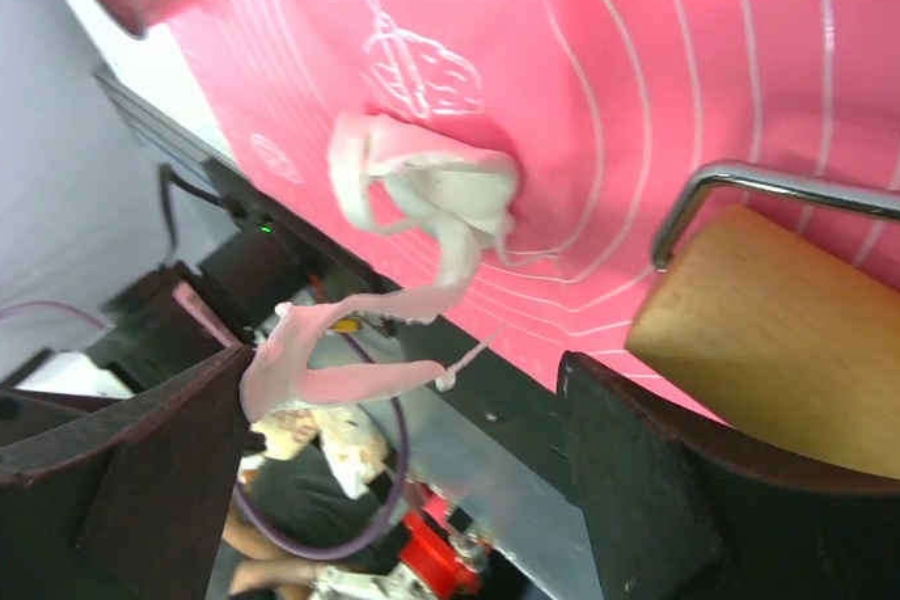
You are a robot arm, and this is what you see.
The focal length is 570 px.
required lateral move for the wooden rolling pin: Right
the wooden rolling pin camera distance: 3.9 inches
